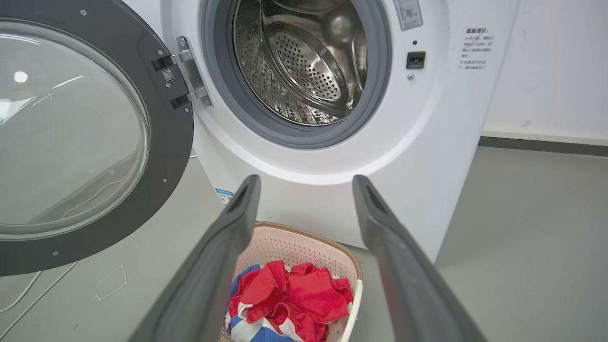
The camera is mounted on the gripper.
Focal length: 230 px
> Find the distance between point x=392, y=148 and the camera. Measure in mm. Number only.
411
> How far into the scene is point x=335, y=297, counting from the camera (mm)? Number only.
438
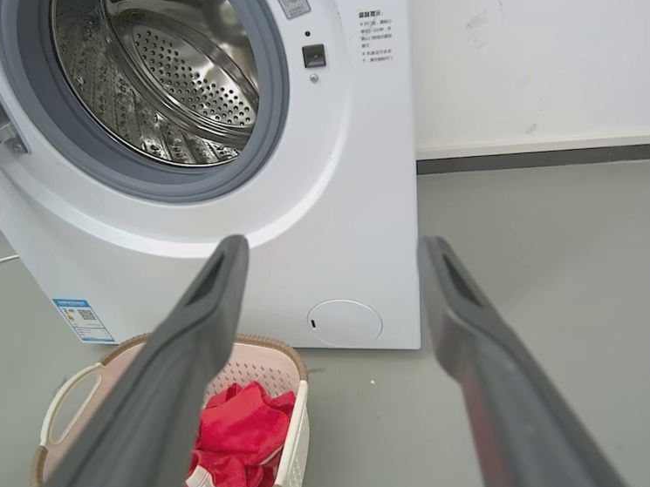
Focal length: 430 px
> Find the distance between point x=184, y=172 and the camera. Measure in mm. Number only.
596
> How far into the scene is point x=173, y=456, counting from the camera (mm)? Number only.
70
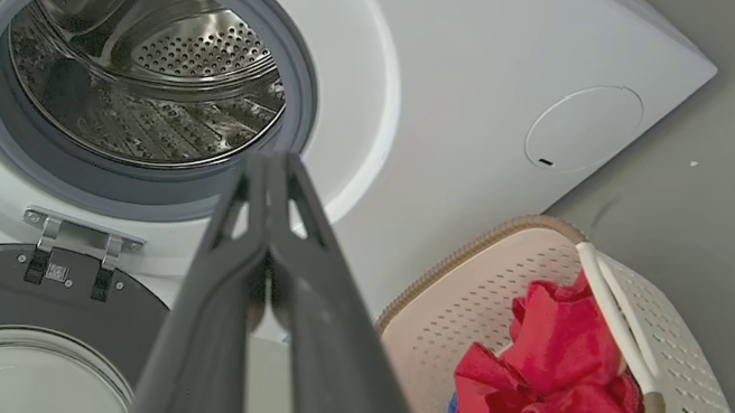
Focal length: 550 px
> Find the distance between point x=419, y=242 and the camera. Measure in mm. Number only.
693
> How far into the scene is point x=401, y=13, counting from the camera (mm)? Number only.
454
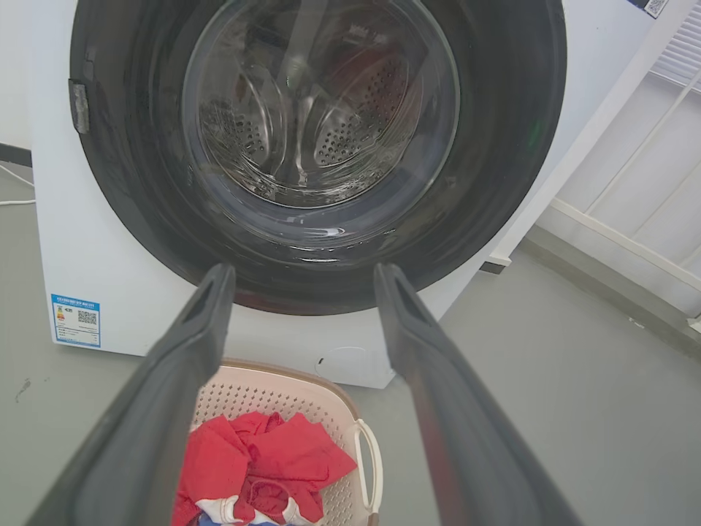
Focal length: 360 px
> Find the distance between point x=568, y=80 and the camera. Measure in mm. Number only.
410
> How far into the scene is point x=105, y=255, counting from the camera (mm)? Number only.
448
